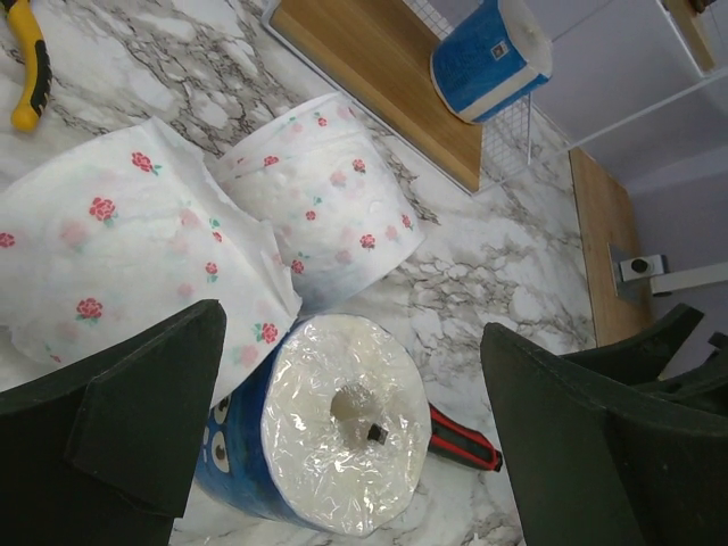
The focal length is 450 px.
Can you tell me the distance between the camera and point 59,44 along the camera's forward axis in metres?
0.280

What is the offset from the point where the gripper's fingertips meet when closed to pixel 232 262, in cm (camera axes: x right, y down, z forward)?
(-5.5, -2.6, 5.3)

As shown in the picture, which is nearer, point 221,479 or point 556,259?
point 221,479

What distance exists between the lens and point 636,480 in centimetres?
6.4

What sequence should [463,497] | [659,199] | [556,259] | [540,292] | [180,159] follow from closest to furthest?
[180,159], [463,497], [540,292], [556,259], [659,199]

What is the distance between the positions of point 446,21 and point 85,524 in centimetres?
68.6

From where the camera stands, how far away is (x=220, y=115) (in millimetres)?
344

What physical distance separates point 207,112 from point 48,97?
4.10 inches

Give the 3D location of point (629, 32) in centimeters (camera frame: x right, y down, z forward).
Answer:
(37.7, -35.3, 63.2)

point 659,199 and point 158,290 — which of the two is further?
point 659,199

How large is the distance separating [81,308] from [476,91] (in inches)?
18.43

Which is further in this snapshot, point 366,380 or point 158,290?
point 366,380

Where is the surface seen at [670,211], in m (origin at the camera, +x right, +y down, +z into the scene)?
(0.596, -0.132, 0.866)

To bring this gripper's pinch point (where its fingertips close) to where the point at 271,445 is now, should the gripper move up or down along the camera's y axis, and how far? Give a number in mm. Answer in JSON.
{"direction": "down", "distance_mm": 55}

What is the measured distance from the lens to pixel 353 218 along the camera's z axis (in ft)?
0.893

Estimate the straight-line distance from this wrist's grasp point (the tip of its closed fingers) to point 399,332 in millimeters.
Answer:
265

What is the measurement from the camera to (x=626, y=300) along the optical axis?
0.761 meters

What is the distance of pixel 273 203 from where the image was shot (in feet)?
0.879

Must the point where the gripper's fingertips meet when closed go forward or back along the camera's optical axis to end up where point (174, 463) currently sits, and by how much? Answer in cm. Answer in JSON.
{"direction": "back", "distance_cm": 3.8}

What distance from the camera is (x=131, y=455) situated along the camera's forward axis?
9.2cm

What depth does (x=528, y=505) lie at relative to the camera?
0.107 meters

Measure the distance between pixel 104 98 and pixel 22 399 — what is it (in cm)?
27.7

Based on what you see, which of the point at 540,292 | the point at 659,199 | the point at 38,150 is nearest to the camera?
the point at 38,150

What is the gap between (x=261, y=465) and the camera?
7.78 inches

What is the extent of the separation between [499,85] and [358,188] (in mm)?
312

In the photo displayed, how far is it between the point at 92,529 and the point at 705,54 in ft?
1.596

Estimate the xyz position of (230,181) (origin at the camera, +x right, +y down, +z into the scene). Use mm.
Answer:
(-84, -60, 273)
